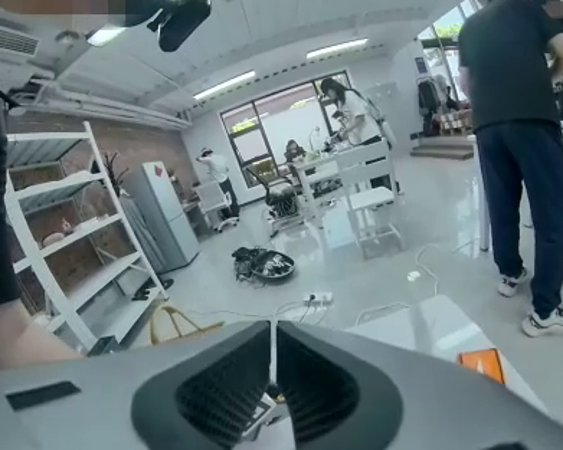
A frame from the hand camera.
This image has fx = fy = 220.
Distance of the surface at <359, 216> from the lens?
2.531 meters.
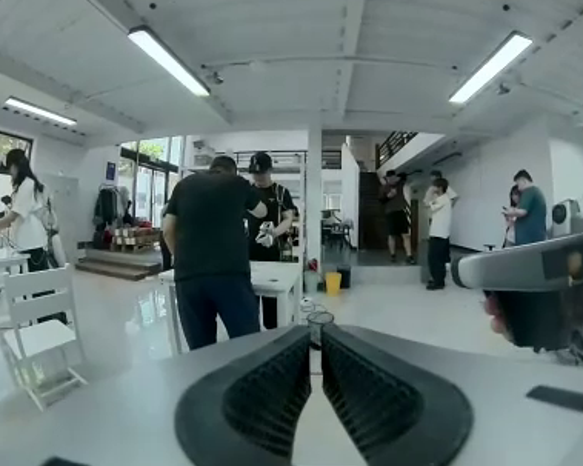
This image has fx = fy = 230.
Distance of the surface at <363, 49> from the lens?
1.858 meters.
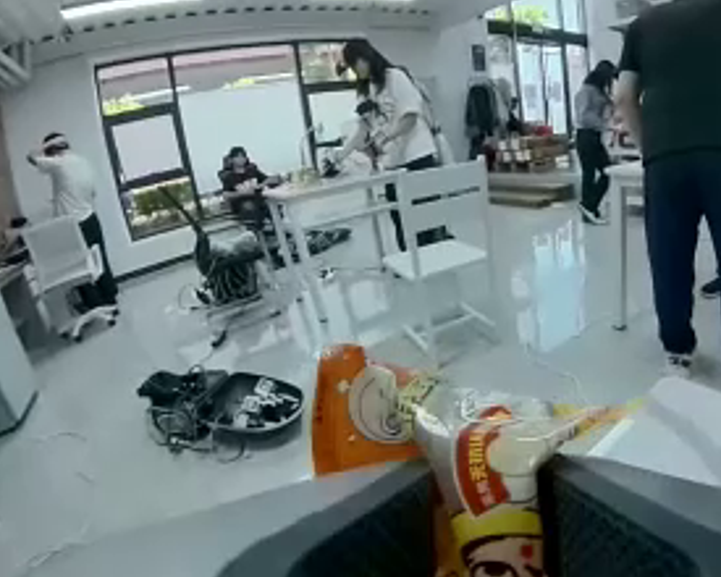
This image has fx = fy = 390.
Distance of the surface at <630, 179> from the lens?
1.271 meters.
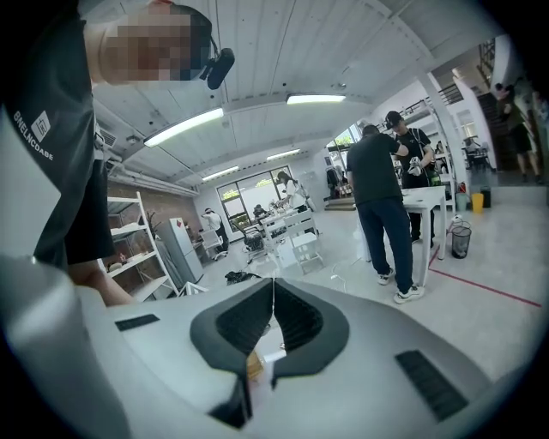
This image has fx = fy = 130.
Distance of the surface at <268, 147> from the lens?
3.670 meters.
